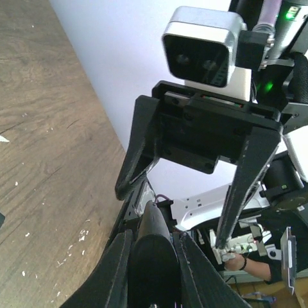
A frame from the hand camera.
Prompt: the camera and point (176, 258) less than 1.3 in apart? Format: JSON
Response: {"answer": false}

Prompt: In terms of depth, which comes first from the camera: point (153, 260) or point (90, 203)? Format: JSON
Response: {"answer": "point (153, 260)"}

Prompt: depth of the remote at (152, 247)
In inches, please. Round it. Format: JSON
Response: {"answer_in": 3}

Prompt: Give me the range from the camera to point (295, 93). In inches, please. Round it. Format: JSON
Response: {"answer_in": 9}

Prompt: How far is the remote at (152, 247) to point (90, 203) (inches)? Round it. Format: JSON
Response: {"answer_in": 19}

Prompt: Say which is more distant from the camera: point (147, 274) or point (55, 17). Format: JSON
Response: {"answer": "point (55, 17)"}

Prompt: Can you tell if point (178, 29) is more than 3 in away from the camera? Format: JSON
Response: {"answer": true}

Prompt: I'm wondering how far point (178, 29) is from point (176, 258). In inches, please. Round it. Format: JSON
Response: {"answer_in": 5}

